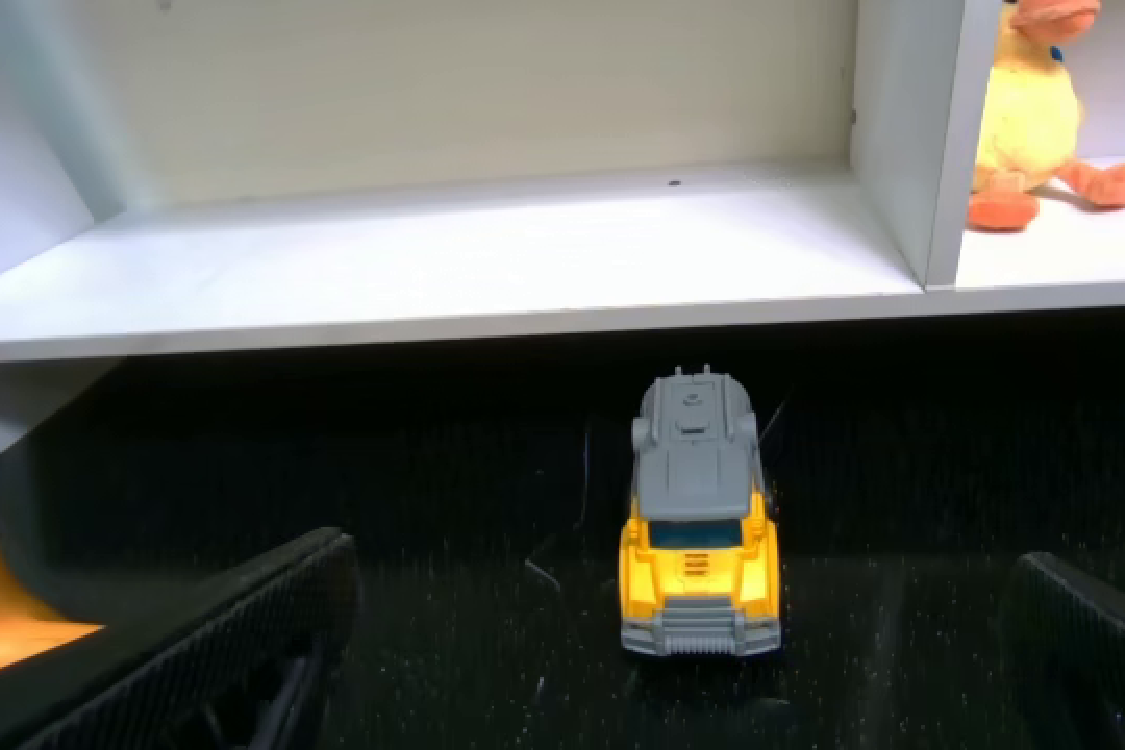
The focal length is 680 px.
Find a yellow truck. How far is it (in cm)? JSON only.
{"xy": [698, 559], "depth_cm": 23.1}
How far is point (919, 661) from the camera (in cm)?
24.2
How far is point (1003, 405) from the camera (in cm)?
36.0
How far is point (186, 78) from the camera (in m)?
0.44
